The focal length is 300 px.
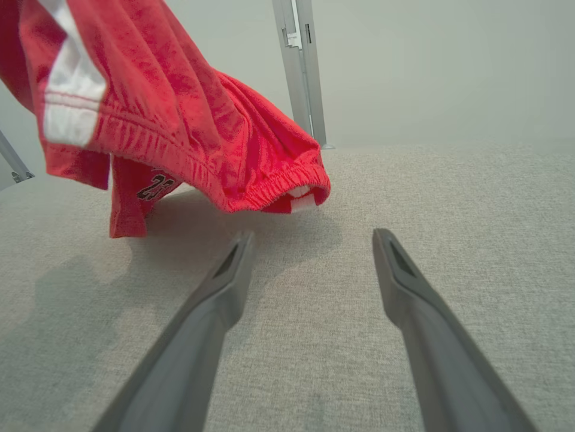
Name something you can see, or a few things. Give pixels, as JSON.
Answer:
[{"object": "garment", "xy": [172, 114]}]

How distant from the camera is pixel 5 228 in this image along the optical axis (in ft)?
1.263

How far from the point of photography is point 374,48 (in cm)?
58.6

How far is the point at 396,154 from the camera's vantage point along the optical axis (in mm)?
370

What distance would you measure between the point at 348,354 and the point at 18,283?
0.312 metres

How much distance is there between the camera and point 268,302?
0.688 feet

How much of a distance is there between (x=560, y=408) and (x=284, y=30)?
680 millimetres

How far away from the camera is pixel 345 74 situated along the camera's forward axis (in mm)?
628

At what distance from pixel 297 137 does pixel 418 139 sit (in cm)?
55.6

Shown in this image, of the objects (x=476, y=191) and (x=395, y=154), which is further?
(x=395, y=154)

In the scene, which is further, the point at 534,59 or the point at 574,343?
the point at 534,59

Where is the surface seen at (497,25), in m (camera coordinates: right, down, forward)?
(0.390, -0.354, 0.513)

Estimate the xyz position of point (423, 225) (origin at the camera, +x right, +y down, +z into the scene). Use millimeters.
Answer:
(114, 8, 243)

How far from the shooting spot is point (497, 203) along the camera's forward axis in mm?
251

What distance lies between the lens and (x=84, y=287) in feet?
0.847

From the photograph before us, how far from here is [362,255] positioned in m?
0.228

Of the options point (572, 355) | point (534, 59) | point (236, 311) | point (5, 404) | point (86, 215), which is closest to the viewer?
point (236, 311)

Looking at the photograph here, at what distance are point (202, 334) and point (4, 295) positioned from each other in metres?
0.318
